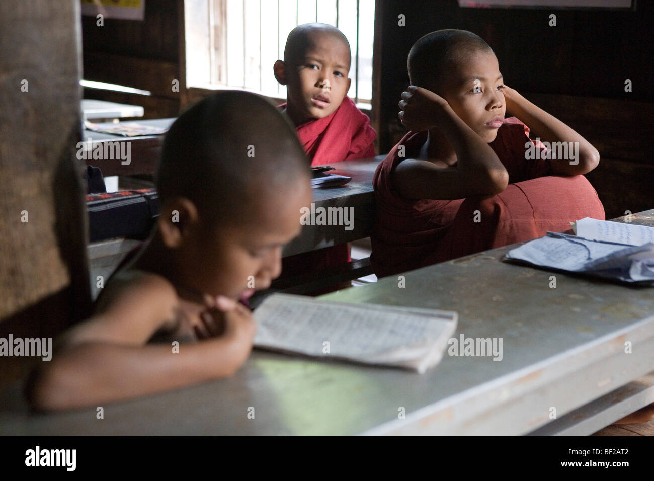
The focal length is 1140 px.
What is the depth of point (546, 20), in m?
3.399
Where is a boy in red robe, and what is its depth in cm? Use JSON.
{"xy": [322, 113], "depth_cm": 302.1}
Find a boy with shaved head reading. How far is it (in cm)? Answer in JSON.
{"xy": [190, 261], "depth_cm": 149.4}
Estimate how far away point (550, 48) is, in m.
3.408
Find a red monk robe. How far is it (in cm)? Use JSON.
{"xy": [457, 217], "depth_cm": 228.2}
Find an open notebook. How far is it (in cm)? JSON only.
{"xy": [353, 331], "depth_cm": 155.6}
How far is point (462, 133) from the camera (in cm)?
227.7
